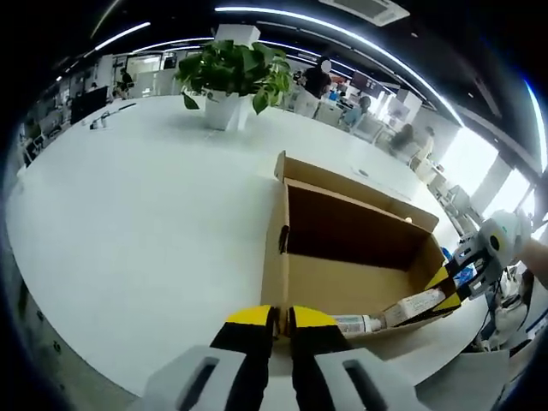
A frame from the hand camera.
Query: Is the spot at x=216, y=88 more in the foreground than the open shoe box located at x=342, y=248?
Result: no
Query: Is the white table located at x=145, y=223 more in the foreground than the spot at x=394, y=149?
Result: yes
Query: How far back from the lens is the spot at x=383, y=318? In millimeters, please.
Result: 183
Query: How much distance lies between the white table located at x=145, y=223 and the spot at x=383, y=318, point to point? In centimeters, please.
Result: 35
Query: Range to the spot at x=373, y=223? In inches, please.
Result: 9
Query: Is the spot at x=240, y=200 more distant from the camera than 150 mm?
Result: yes
